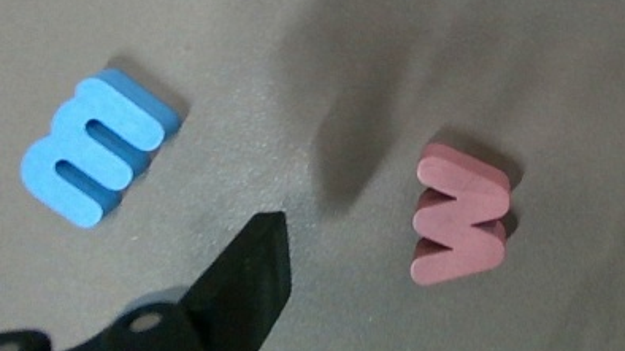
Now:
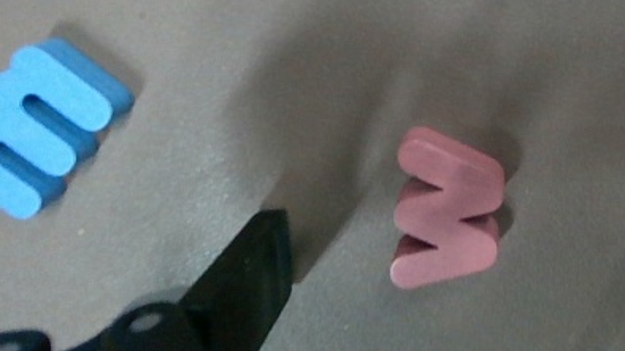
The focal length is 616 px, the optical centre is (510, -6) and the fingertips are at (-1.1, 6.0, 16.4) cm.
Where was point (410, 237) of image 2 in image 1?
[427, 240]
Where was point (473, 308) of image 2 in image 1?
[483, 302]
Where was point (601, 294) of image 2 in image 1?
[598, 287]
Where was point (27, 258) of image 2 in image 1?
[88, 261]
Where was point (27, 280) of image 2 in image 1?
[87, 281]
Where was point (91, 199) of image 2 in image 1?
[143, 209]
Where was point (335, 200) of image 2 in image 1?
[360, 208]
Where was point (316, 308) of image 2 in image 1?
[343, 303]
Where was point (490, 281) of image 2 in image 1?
[499, 278]
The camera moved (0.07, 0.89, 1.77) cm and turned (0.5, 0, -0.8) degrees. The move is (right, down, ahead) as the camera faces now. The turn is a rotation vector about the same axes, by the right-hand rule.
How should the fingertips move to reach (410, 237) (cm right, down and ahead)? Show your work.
In image 1: (427, 240)
Lens distortion: small
Without the rotation = (427, 240) rotated by (-0.5, 0, 0.8) degrees = (423, 245)
Shift in x = 423 − 410 = 13 px
Pixels from centre = 423 − 510 = -87 px
Depth = (focal length × move right − pixels from centre × move ahead) / shift = (616 × 0.07 − (-87) × 1.77) / 13 = (43.12 − (-153.99)) / 13 = 197.11 / 13 = 15.2 cm
Right of the camera = (x − centre x) × depth / focal length = (410 − 510) × 15.2 / 616 = -2.5 cm
Down from the camera = (y − centre y) × depth / focal length = (237 − (-6)) × 15.2 / 616 = 6.0 cm
From the fingertips = (right, down, depth) − fingertips = (-2.5, 6.0, 15.2) − (-1.1, 6.0, 16.4) = (-1.4, 0.0, -1.2) cm
Between the fingers? yes
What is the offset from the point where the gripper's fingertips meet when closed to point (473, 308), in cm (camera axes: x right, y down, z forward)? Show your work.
In image 1: (483, 302)
Lens distortion: small
Without the rotation = (483, 302) rotated by (-0.5, 0, 0.8) degrees = (479, 308)
Shift in x = 479 − 473 = 6 px, too small to triangulate
Depth by eye ≈ 14.8 cm
Right of the camera = (x − centre x) × depth / focal length = (473 − 510) × 14.8 / 616 = -0.9 cm
Down from the camera = (y − centre y) × depth / focal length = (308 − (-6)) × 14.8 / 616 = 7.5 cm
From the fingertips = (right, down, depth) − fingertips = (-0.9, 7.5, 14.8) − (-1.1, 6.0, 16.4) = (0.2, 1.5, -1.6) cm
Between the fingers? maybe
